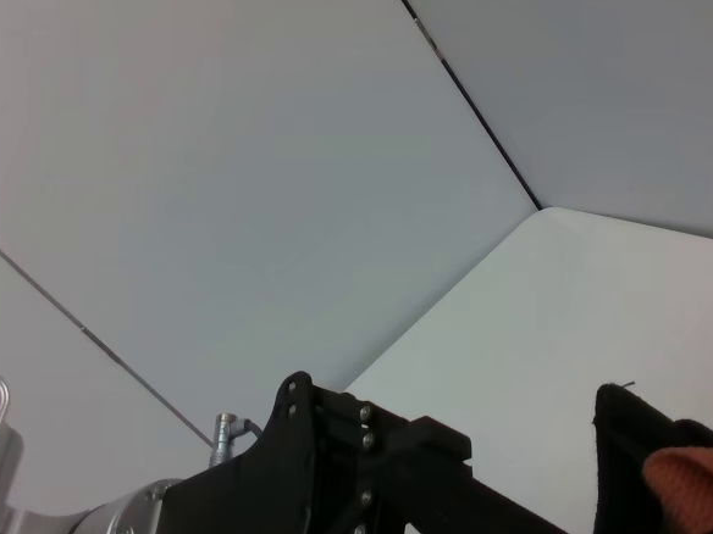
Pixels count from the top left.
depth at pixel (x=379, y=49) = 0.650 meters.
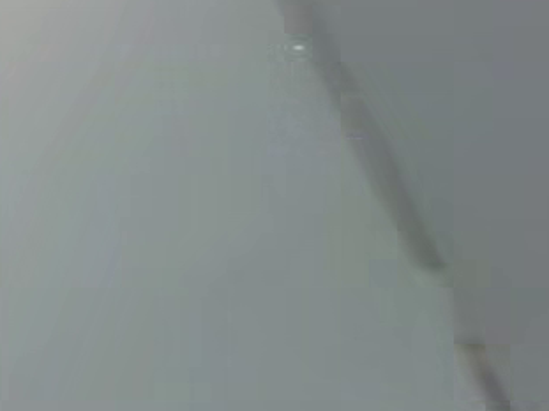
depth at pixel (x=290, y=269) = 0.874 meters.
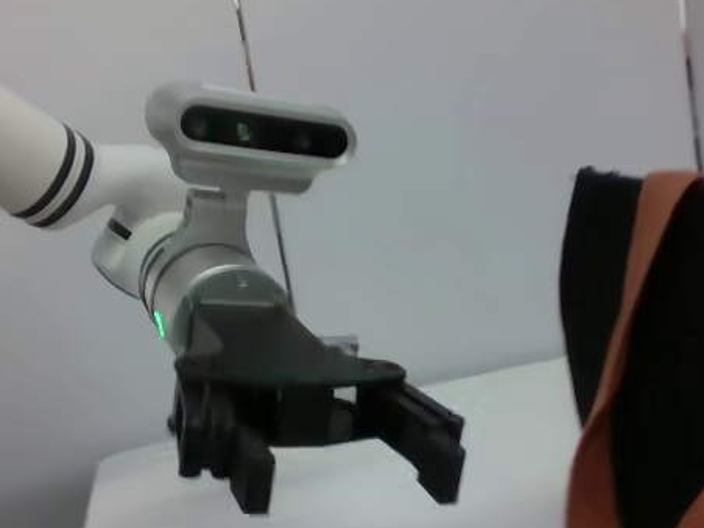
depth at pixel (x=463, y=125) = 0.838 meters.
